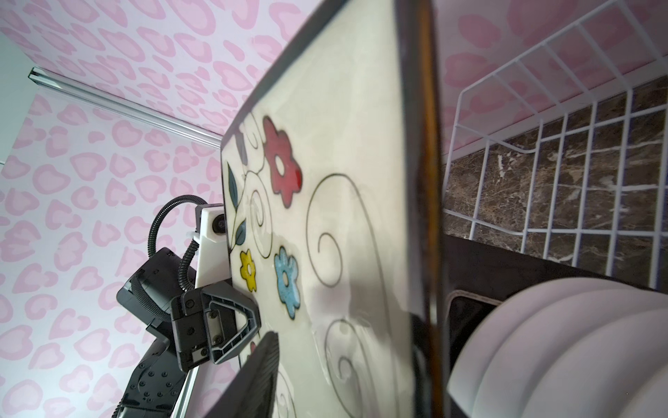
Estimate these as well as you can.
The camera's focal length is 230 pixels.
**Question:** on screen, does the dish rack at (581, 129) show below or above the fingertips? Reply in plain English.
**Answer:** The dish rack at (581, 129) appears above the fingertips in the 2D image.

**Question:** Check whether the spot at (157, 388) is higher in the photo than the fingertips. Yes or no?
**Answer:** No.

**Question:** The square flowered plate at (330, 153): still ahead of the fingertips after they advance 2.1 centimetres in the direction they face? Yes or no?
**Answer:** no

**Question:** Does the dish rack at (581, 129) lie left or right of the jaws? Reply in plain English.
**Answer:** Right, no doubt.

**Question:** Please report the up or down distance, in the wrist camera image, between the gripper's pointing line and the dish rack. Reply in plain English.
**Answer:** Nudge it 4.4 centimetres up.

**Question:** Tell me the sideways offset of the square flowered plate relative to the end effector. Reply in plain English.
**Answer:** That's 0.1 centimetres left.

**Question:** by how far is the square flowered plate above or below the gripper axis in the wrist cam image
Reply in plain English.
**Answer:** Just 7.0 centimetres up.

